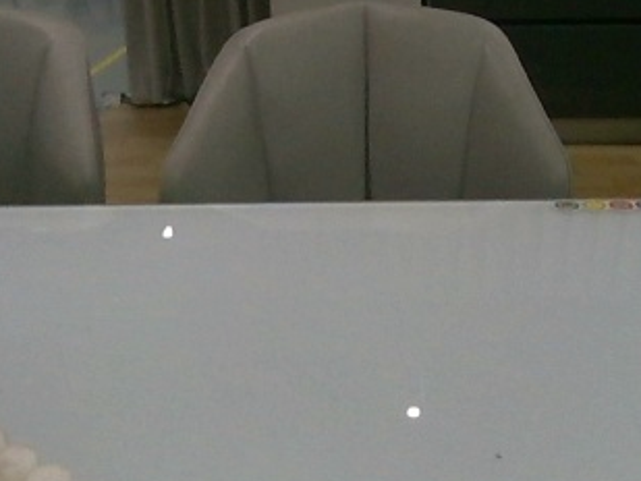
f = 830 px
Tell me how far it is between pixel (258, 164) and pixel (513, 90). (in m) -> approx 0.309 m
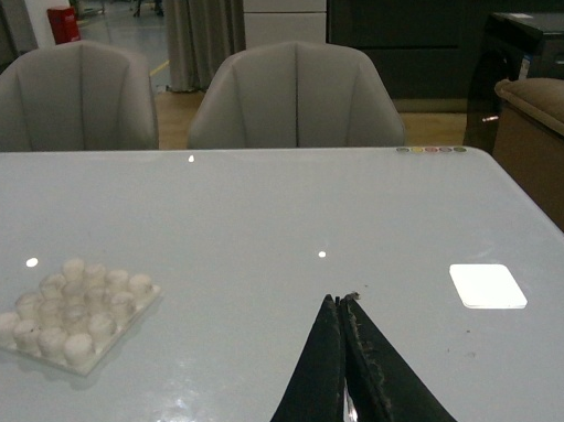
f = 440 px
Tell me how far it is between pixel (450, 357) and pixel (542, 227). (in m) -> approx 0.311 m
